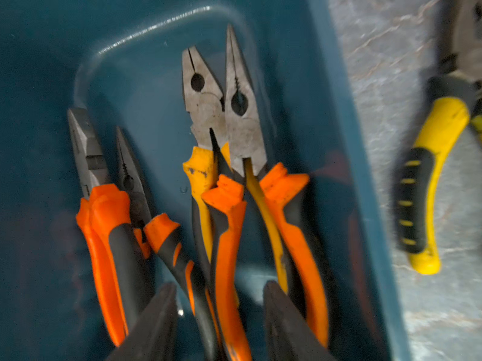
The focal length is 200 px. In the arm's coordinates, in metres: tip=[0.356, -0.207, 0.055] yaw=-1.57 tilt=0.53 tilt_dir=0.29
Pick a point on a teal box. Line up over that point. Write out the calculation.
Teal box: at (17, 94)
Where the gripper would land: (217, 286)
Gap right in the picture ≈ -0.115 m
Gap up in the picture ≈ 0.097 m
Picture right, in the arm's axes = (cos(yaw), sin(yaw)) = (cos(-1.57), sin(-1.57)) = (0.001, -1.000)
Picture up, in the arm's axes = (-sin(yaw), cos(yaw)) = (1.000, 0.001)
Move = gap right × picture right + gap up × picture up = -0.115 × (0.001, -1.000) + 0.097 × (1.000, 0.001) = (0.097, 0.115) m
New position = tip + move = (0.356, -0.207) + (0.097, 0.115) = (0.453, -0.092) m
Length of the move = √(0.097² + 0.115²) = 0.150 m
Lined up to begin with (within 0.02 m)? 0.150 ≥ 0.02, so no
